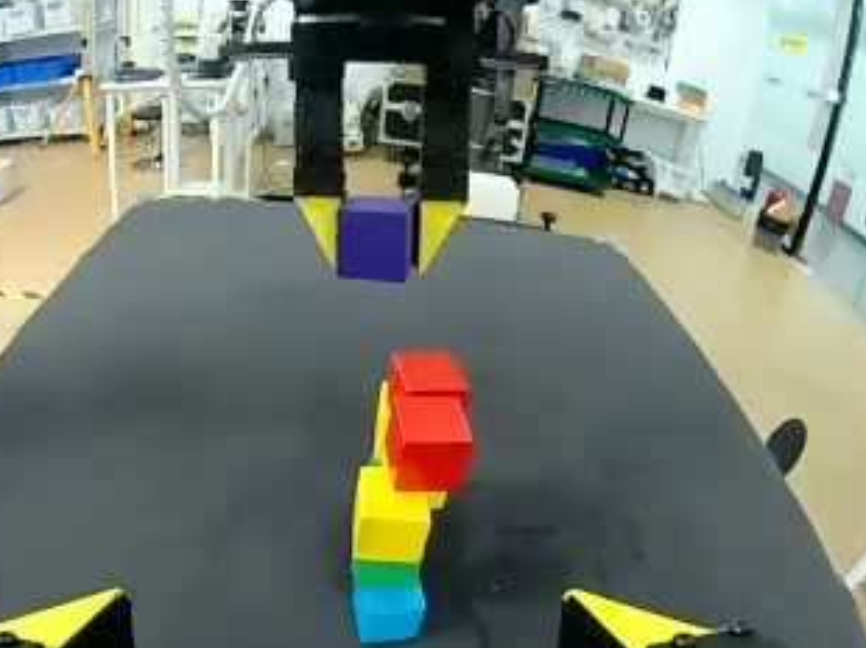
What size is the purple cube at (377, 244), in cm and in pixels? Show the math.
True size ≈ 3.4 cm
Edges: (377, 199), (377, 280)
Apparent size = 280 − 199 = 81 px
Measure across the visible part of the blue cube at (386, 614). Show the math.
True size ≈ 3.4 cm
Edges: (356, 616), (426, 613)
Apparent size = √((426 − 356)² + (616 − 613)²) = 70 px
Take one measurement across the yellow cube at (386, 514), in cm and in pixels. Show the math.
True size ≈ 3.1 cm
Edges: (356, 513), (429, 517)
Apparent size = √((429 − 356)² + (517 − 513)²) = 73 px
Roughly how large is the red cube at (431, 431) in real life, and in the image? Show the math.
True size ≈ 3.9 cm
Edges: (431, 398), (431, 490)
Apparent size = 490 − 398 = 92 px
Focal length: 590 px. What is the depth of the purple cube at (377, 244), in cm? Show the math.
Depth = focal length × true size / apparent size = 590 × 3.4 / 81 = 24.8 cm
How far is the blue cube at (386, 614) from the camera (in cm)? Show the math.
Depth = focal length × true size / apparent size = 590 × 3.4 / 70 = 28.7 cm
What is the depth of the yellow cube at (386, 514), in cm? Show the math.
Depth = focal length × true size / apparent size = 590 × 3.1 / 73 = 25.1 cm
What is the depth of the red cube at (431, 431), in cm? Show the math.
Depth = focal length × true size / apparent size = 590 × 3.9 / 92 = 25.0 cm
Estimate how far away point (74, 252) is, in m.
2.289
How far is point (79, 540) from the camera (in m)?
0.311
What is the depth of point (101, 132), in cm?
365.8
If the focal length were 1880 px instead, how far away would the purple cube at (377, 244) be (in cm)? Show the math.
Depth = focal length × true size / apparent size = 1880 × 3.4 / 81 = 78.9 cm
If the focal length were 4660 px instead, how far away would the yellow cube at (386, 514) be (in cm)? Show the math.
Depth = focal length × true size / apparent size = 4660 × 3.1 / 73 = 197.9 cm
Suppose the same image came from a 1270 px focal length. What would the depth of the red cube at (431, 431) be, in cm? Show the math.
Depth = focal length × true size / apparent size = 1270 × 3.9 / 92 = 53.8 cm
